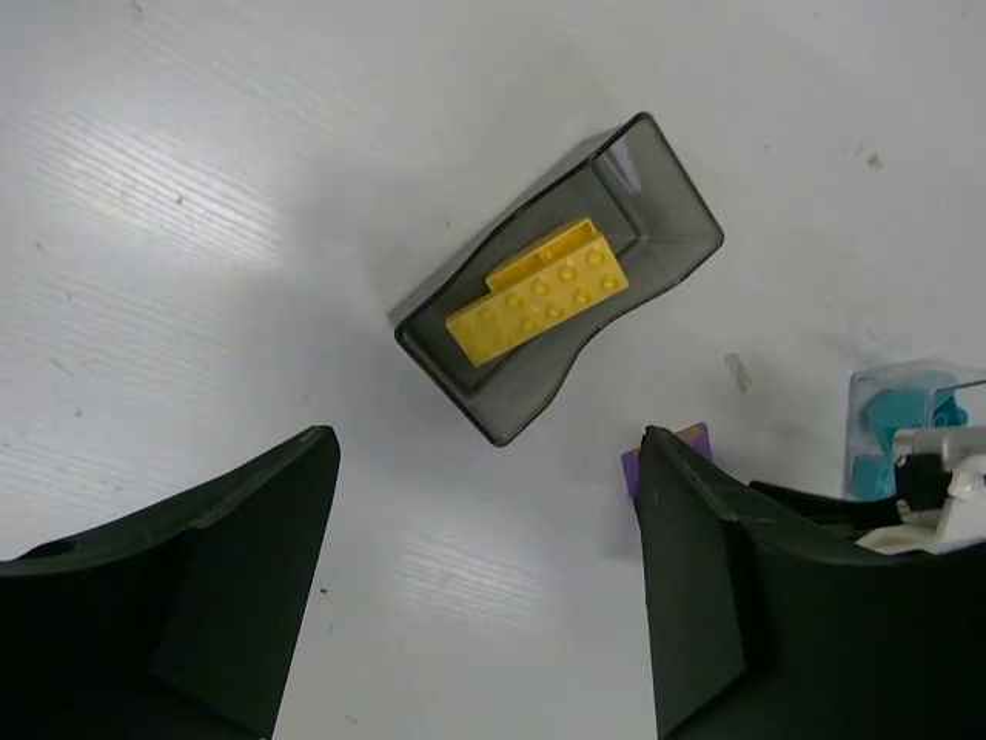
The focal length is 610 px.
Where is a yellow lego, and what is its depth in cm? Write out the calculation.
Pixel: (570, 270)
Edges: (451, 335), (609, 248)
Size in pixels = √((609 − 451)² + (335 − 248)²) = 180 px
True size ≈ 9.3 cm
Depth = focal length × true size / size in pixels = 610 × 9.3 / 180 = 31.5 cm
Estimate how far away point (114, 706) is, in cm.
7.3
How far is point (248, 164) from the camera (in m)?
0.295
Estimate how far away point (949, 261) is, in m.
0.440
